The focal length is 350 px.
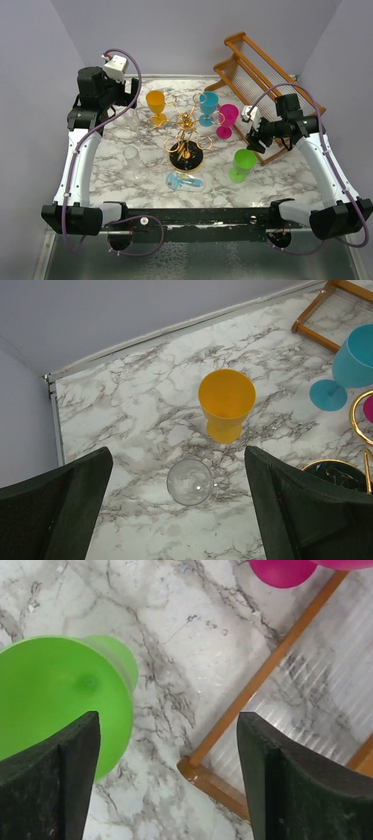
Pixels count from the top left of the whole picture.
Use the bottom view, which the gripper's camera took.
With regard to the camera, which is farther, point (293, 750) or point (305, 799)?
point (293, 750)

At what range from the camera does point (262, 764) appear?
0.109 meters

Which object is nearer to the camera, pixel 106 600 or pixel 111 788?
pixel 106 600

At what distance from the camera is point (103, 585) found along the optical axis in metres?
0.319

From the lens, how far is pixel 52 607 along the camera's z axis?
0.319 metres

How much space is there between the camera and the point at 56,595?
31.7cm

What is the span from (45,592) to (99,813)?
0.748 feet

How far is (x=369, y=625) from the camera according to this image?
1.160 ft

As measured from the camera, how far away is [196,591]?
329 mm

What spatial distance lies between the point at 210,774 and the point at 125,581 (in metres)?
0.207

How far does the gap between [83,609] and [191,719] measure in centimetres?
15.2

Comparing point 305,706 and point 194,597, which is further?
point 305,706

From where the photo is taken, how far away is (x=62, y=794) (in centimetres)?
10.3

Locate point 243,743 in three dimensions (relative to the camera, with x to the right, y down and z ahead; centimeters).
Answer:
(2.3, 1.7, 14.1)

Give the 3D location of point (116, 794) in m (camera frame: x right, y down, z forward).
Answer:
(-0.073, 0.097, 0.365)

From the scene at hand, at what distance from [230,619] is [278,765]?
263 mm

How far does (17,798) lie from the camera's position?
75 mm

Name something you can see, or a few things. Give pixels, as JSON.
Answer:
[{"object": "green glass", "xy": [47, 705]}]
